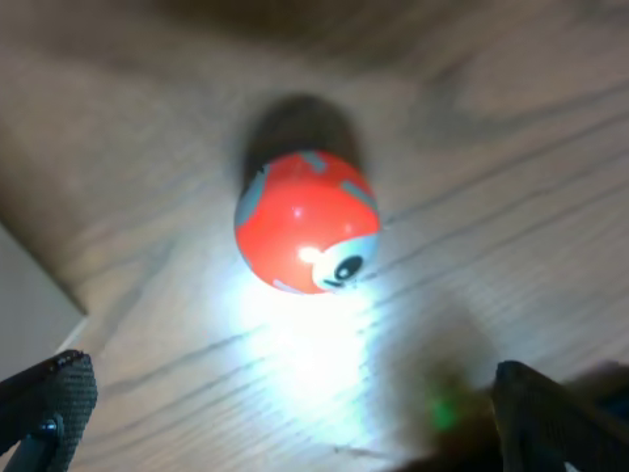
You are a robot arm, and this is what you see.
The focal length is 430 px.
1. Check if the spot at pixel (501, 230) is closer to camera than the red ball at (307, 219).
No.
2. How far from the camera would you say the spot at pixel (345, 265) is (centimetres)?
Approximately 16cm.
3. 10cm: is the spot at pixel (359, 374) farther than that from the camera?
Yes.
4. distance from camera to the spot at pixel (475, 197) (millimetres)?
Approximately 208mm.
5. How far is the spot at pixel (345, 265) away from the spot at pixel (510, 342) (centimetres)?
Approximately 13cm.
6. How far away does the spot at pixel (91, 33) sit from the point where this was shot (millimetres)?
Approximately 176mm.
